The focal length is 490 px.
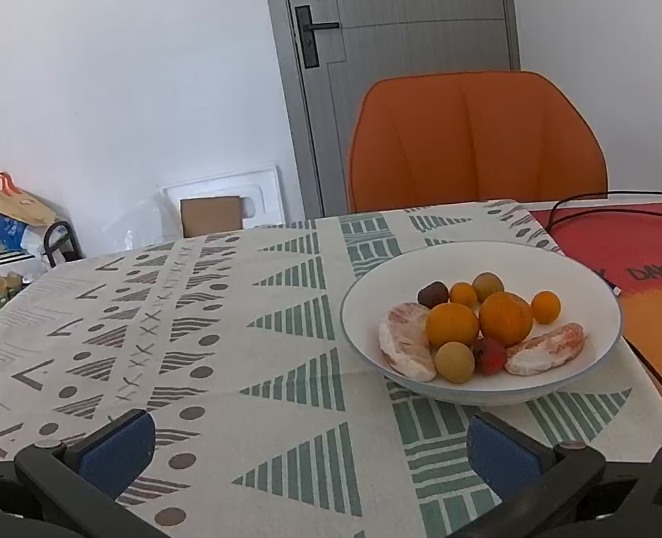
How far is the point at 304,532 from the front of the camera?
23.0cm

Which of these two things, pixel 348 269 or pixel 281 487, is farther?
pixel 348 269

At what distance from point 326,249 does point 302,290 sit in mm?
93

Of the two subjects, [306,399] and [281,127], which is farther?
[281,127]

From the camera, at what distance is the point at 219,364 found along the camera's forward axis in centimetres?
38.0

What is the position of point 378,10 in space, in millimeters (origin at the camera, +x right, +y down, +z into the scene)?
(176, -929, 1574)

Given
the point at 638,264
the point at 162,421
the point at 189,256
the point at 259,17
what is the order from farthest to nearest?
1. the point at 259,17
2. the point at 189,256
3. the point at 638,264
4. the point at 162,421

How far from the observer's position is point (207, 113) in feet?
5.690

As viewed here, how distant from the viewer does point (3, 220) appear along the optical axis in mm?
1698

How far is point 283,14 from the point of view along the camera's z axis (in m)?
1.575

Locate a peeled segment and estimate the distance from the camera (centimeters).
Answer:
(404,340), 33.8 centimeters

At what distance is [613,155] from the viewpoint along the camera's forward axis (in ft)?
3.701

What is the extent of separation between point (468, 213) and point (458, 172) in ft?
0.943

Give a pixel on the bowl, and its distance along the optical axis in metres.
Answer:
(581, 290), 0.350 metres

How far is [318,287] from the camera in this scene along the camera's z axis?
469 mm

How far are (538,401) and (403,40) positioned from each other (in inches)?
63.59

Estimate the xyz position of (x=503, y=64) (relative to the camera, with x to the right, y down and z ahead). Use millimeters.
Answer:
(651, -774, 1649)

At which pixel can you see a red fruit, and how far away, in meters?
(490, 354), 0.310 meters

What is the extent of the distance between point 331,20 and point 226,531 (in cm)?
170.4

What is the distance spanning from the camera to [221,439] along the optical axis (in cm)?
30.3
